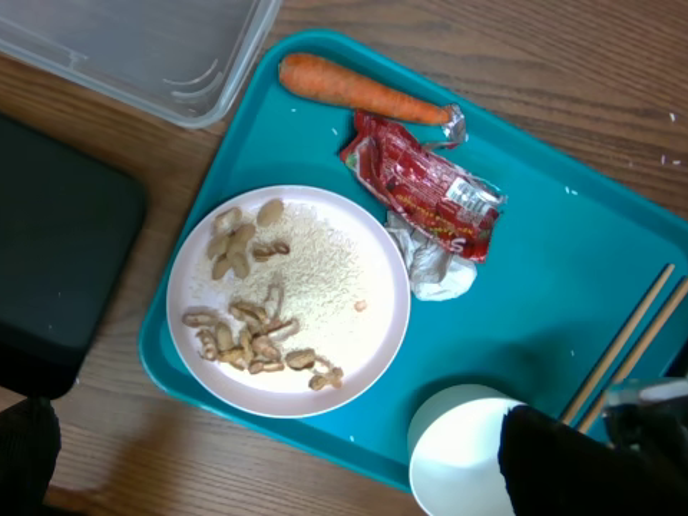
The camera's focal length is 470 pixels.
Operator: How much farther forward along the approach axis is the teal tray at pixel (x=586, y=241) than the fingertips?
Robot: To be level with the teal tray at pixel (x=586, y=241), the gripper must still advance 10.8 inches.
Operator: In the wrist cam view, is the small white bowl at pixel (x=456, y=424) up or down from where the gripper points, and by how much?
Robot: Looking through the wrist camera, the vertical separation between the gripper's forward line and the small white bowl at pixel (x=456, y=424) is 9.1 inches down.
Operator: In the image from the wrist camera, what shift lines the gripper up on the carrot at pixel (x=316, y=78)?
Robot: Before approaching the carrot at pixel (x=316, y=78), the arm must first move 1.0 inches right and 1.7 inches up.
Operator: Measured only along the gripper's pointing direction, how far away from the fingertips is the carrot at pixel (x=316, y=78)?
Robot: The carrot at pixel (x=316, y=78) lies ahead of the gripper tips, along the gripper axis, by 10.6 inches.
